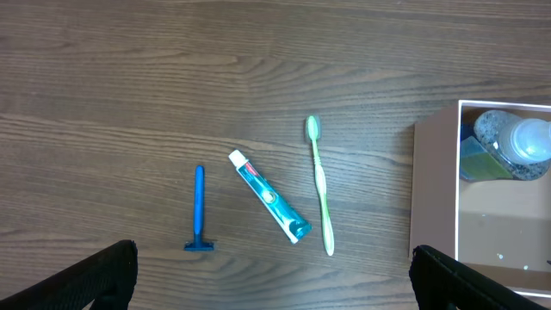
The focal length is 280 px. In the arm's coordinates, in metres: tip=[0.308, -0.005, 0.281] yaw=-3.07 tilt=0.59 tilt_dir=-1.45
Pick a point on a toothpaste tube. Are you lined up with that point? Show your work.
Toothpaste tube: pixel (295, 226)
Going straight down, the gripper lands at: (281, 210)
Gap right in the image ≈ 0.019 m
Gap up in the image ≈ -0.022 m
Image right, in the arm's axes = (cos(yaw), sin(yaw)) = (cos(-3.07), sin(-3.07)) = (-0.997, -0.072)
Image up, in the arm's axes = (-sin(yaw), cos(yaw)) = (0.072, -0.997)
Move = gap right × image right + gap up × image up = 0.019 × (-0.997, -0.072) + (-0.022) × (0.072, -0.997) = (-0.021, 0.021) m
Target = tip + move = (0.308, -0.005) + (-0.021, 0.021) = (0.287, 0.016) m
Length of the move = √((-0.021)² + 0.021²) = 0.030 m
Lined up (within 0.02 m)? 0.030 ≥ 0.02, so no
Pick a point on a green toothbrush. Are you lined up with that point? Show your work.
Green toothbrush: pixel (312, 130)
Going straight down, the gripper lands at: (281, 210)
Gap right in the image ≈ 0.042 m
Gap up in the image ≈ 0.105 m
Image right, in the arm's axes = (cos(yaw), sin(yaw)) = (cos(-3.07), sin(-3.07)) = (-0.997, -0.072)
Image up, in the arm's axes = (-sin(yaw), cos(yaw)) = (0.072, -0.997)
Move = gap right × image right + gap up × image up = 0.042 × (-0.997, -0.072) + 0.105 × (0.072, -0.997) = (-0.034, -0.108) m
Target = tip + move = (0.308, -0.005) + (-0.034, -0.108) = (0.274, -0.113) m
Length of the move = √((-0.034)² + (-0.108)²) = 0.113 m
Lined up (within 0.02 m)? 0.113 ≥ 0.02, so no
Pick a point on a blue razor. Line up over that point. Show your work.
Blue razor: pixel (198, 245)
Going straight down, the gripper lands at: (281, 210)
Gap right in the image ≈ -0.109 m
Gap up in the image ≈ -0.048 m
Image right, in the arm's axes = (cos(yaw), sin(yaw)) = (cos(-3.07), sin(-3.07)) = (-0.997, -0.072)
Image up, in the arm's axes = (-sin(yaw), cos(yaw)) = (0.072, -0.997)
Move = gap right × image right + gap up × image up = -0.109 × (-0.997, -0.072) + (-0.048) × (0.072, -0.997) = (0.105, 0.056) m
Target = tip + move = (0.308, -0.005) + (0.105, 0.056) = (0.413, 0.051) m
Length of the move = √(0.105² + 0.056²) = 0.119 m
Lined up already (within 0.02 m)? 0.119 ≥ 0.02, so no
